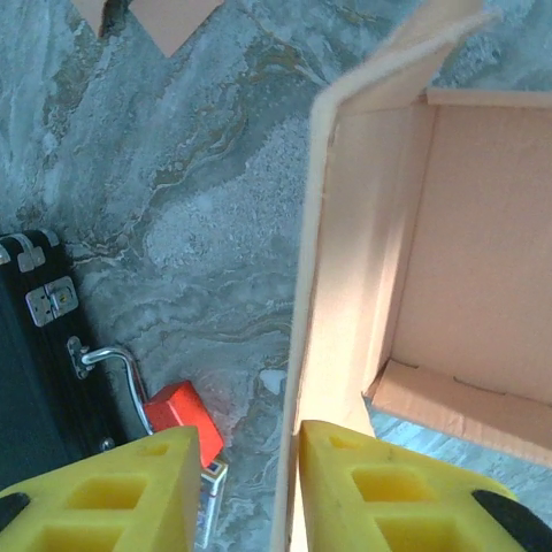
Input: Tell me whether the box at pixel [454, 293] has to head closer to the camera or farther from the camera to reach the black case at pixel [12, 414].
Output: Farther
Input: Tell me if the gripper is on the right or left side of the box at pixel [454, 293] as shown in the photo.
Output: Left
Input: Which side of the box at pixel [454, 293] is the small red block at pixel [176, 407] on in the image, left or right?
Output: Left
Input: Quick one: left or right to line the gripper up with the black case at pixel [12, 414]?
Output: Left
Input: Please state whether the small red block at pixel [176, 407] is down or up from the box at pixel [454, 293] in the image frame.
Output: Down
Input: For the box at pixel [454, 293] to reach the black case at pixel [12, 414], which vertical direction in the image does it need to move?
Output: Down
